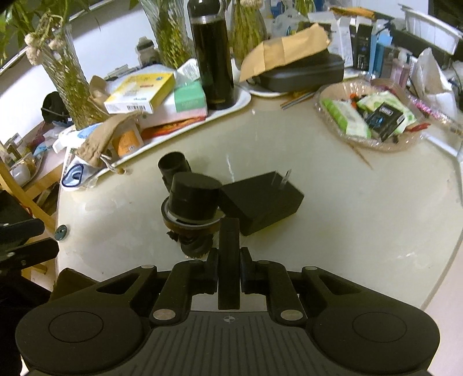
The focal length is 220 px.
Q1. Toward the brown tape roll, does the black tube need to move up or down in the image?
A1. down

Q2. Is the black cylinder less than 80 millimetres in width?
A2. yes

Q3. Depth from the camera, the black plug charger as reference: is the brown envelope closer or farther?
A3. farther

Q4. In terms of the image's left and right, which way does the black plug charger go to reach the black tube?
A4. left

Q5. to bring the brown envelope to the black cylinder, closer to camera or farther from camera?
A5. closer

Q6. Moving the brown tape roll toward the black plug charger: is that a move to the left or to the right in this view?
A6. right

